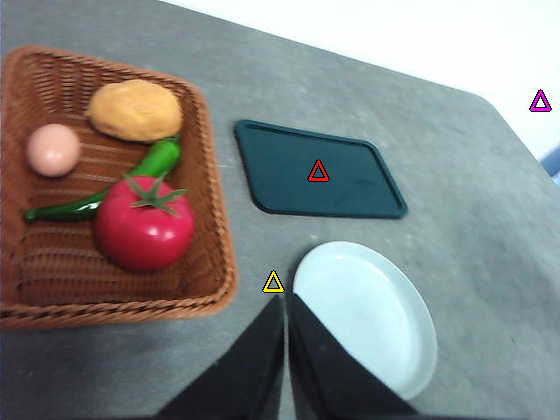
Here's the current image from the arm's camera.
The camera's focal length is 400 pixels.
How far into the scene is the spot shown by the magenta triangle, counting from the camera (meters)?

1.201 m

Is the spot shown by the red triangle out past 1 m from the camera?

no

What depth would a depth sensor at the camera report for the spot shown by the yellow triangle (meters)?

0.438 m

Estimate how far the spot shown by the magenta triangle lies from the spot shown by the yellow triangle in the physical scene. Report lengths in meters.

1.164 m

